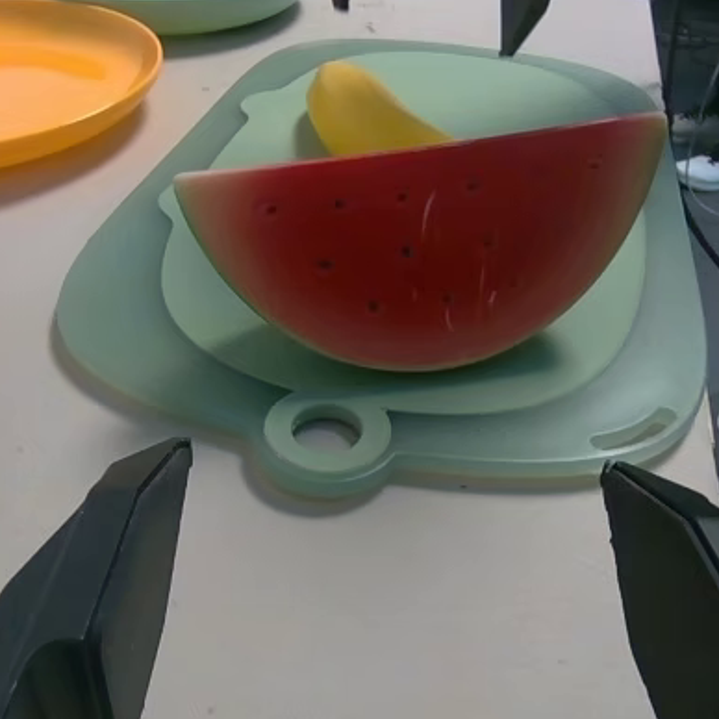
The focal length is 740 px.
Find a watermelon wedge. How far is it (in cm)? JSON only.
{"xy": [416, 258], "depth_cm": 19.3}
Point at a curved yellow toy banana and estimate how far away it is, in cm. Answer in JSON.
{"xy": [358, 119], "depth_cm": 29.8}
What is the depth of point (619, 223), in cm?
20.2
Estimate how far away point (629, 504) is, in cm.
11.6
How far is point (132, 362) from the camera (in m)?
0.23
